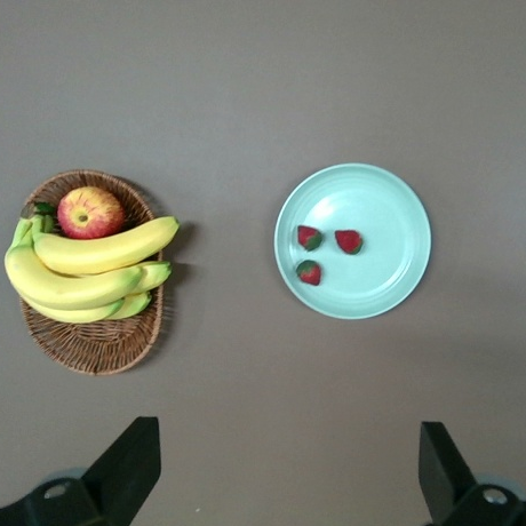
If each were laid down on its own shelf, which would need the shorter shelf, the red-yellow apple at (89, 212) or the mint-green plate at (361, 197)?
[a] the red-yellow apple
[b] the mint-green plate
a
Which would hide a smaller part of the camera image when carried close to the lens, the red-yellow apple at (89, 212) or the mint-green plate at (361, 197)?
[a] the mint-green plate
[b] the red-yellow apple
b
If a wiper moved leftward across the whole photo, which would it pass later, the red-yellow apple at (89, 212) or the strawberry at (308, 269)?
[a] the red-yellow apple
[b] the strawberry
a
